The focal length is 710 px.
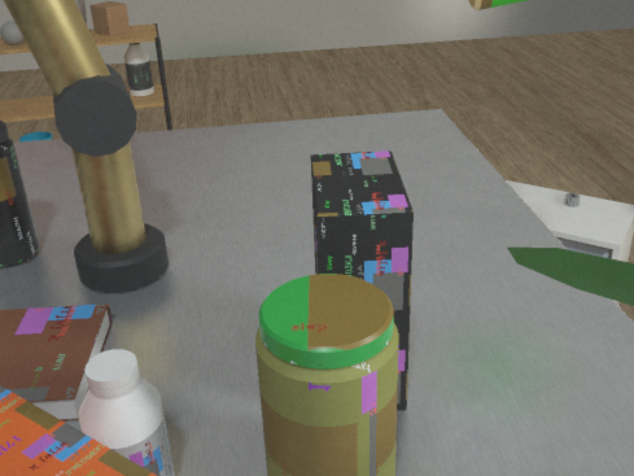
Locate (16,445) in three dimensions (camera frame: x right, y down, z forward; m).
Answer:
(-0.177, 0.122, 0.420)

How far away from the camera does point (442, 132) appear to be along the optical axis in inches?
40.69

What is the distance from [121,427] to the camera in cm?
42.1

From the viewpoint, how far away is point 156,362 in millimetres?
595

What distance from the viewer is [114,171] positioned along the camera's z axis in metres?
0.649

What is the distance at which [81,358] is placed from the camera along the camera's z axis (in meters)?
0.568

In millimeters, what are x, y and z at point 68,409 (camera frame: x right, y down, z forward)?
(-185, 127, 533)

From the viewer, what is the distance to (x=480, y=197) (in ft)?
2.770

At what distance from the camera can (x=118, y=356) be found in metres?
0.433

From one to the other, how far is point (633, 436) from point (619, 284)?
337mm

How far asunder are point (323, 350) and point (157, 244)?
1.199ft

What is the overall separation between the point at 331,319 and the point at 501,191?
51.8cm

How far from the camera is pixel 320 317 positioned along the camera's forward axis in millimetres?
399

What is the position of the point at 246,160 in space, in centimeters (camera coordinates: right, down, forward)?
(-9.5, -10.6, 96.9)

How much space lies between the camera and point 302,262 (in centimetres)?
72.8
